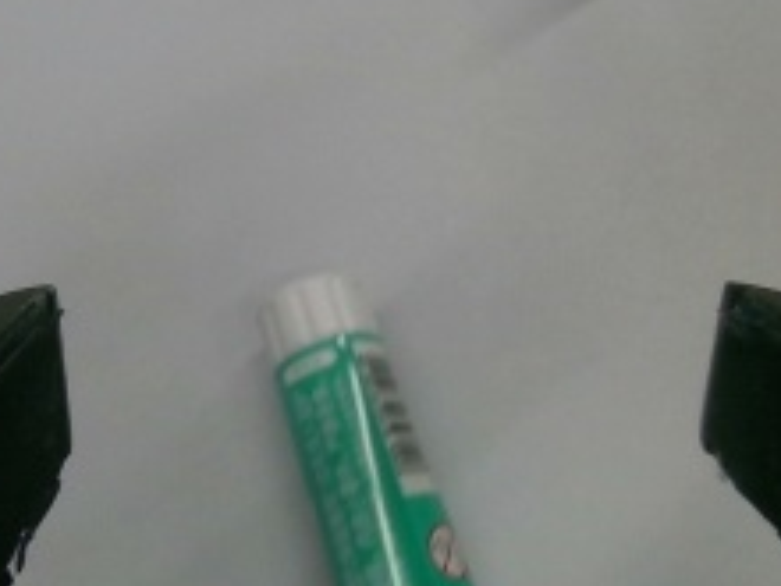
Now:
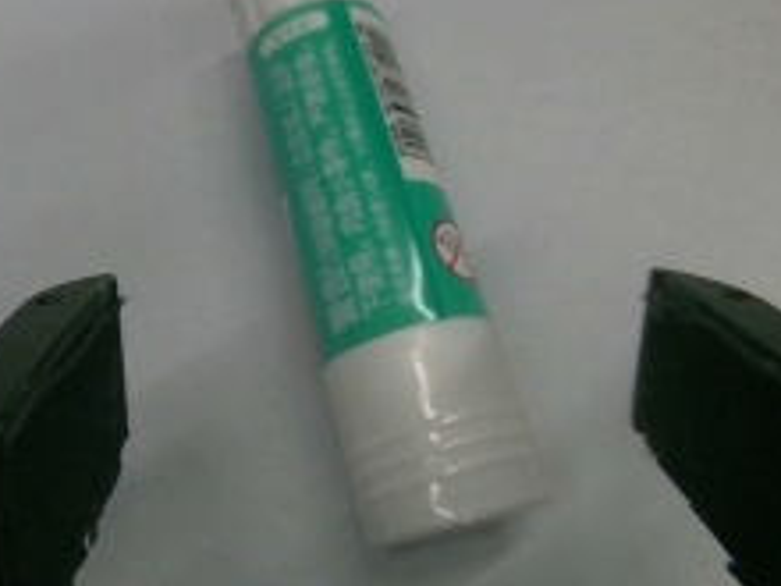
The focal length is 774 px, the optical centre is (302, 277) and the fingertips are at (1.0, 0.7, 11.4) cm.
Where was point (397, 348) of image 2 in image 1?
out of view
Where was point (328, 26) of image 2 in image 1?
[336, 362]
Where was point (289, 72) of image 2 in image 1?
[308, 403]
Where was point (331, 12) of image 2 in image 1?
[339, 347]
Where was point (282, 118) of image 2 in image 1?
[305, 442]
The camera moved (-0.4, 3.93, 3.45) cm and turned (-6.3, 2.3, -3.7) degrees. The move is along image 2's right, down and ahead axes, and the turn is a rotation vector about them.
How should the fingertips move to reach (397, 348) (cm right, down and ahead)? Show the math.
Same point in image 1: out of view, so can't triangulate
Depth by eye ≈ 10.2 cm
Right of the camera = (x − centre x) × depth / focal length = (397 − 302) × 10.2 / 774 = 1.3 cm
Down from the camera = (y − centre y) × depth / focal length = (348 − 277) × 10.2 / 774 = 0.9 cm
From the fingertips = (right, down, depth) − fingertips = (1.3, 0.9, 10.2) − (1.0, 0.7, 11.4) = (0.3, 0.2, -1.2) cm
Would the fingertips close on that exact spot? yes
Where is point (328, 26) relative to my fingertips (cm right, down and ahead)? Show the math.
Same point in image 1: (336, 362)
Lens distortion: small
Corrected for the turn = (336, 362) rotated by (6.3, -2.3, 3.7) degrees = (302, 278)
Shift in y = 278 − 26 = 252 px
Pixels from centre = 278 − 277 = 1 px
Depth = (focal length × move down − pixels from centre × move ahead) / shift = (774 × 3.93 − 1 × 3.45) / 252 = (3041.82 − 3.45) / 252 = 3038.37 / 252 = 12.1 cm
Right of the camera = (x − centre x) × depth / focal length = (328 − 302) × 12.1 / 774 = 0.4 cm
Down from the camera = (y − centre y) × depth / focal length = (26 − 277) × 12.1 / 774 = -3.9 cm
From the fingertips = (right, down, depth) − fingertips = (0.4, -3.9, 12.1) − (1.0, 0.7, 11.4) = (-0.6, -4.6, 0.7) cm
Would the fingertips close on that exact spot? no
